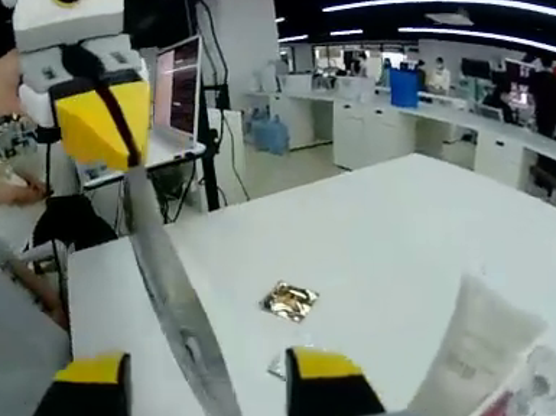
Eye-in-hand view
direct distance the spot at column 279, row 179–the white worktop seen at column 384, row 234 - 239.9 centimetres
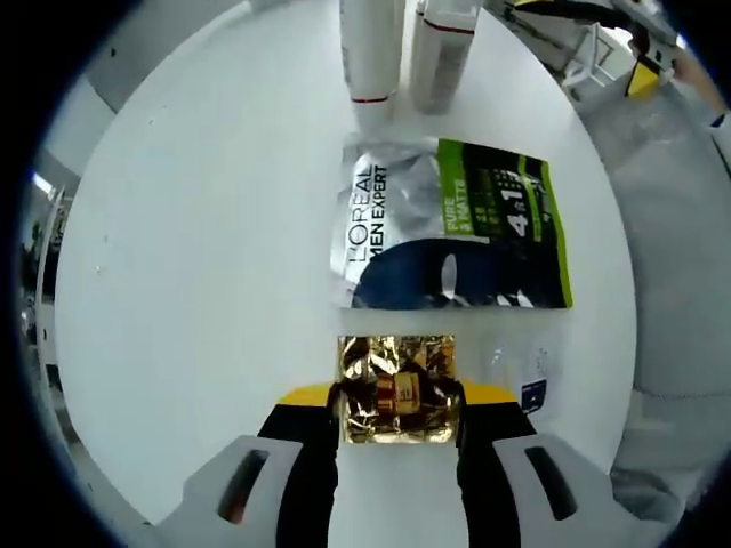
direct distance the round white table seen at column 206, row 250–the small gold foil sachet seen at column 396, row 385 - 15.5 centimetres
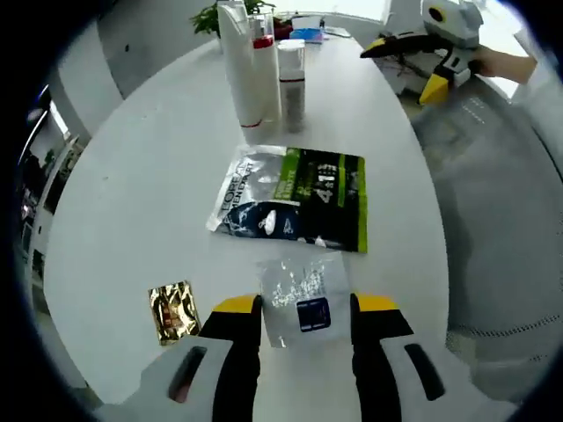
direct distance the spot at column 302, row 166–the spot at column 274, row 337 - 17.0 centimetres
